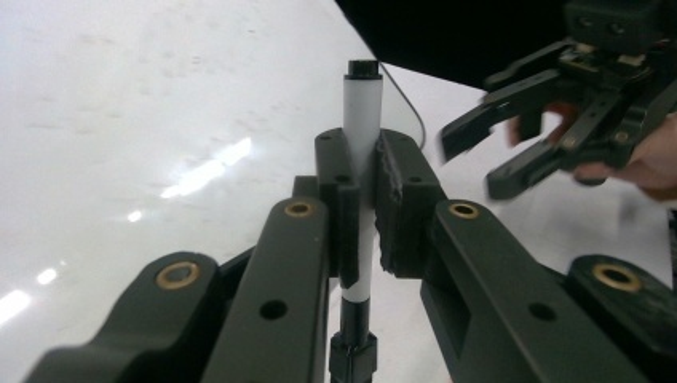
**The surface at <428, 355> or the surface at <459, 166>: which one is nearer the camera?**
surface at <428, 355>

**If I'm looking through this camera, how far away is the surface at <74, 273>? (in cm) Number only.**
15.9

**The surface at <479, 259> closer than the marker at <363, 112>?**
yes

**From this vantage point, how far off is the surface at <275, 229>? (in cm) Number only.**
7.2

